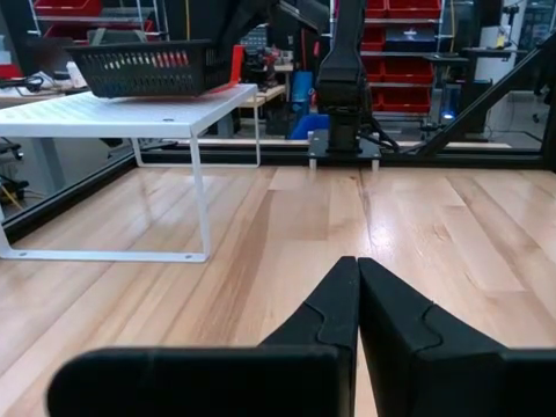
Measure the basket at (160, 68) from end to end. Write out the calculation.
Physical size ~ 16.2 cm
Edges: (81, 71), (231, 67)
Size in the image = sqrt((231 - 81)**2 + (71 - 67)**2) = 150 px
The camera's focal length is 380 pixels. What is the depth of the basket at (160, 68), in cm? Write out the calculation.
Distance = focal length * physical size / size in the image = 380 * 16.2 / 150 = 41.0 cm
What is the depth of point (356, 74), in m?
0.585
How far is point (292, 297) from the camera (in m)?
0.323
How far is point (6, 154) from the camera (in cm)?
290.4
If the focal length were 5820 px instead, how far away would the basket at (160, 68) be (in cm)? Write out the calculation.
Distance = focal length * physical size / size in the image = 5820 * 16.2 / 150 = 628.6 cm
